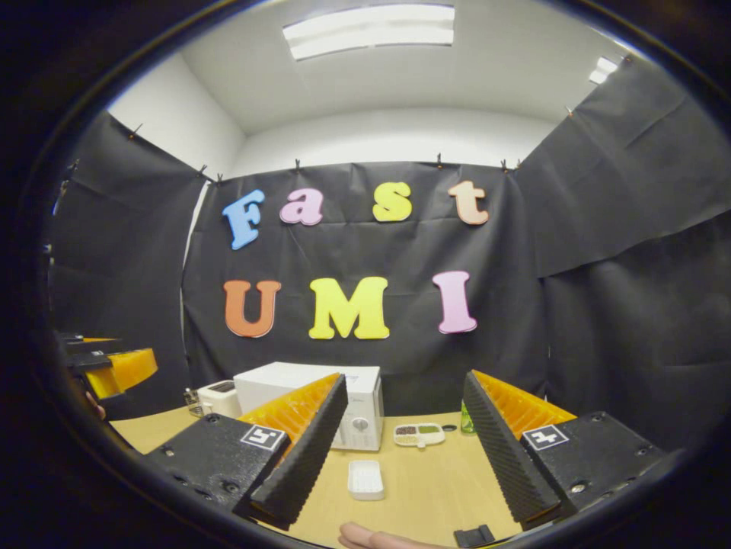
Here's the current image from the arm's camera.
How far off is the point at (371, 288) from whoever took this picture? ~38.8in
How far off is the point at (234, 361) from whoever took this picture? ~38.6in
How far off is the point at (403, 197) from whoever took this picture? ~43.0in
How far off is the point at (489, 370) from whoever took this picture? ~32.0in
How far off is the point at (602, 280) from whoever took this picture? ~19.4in
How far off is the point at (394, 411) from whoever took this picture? ~32.4in
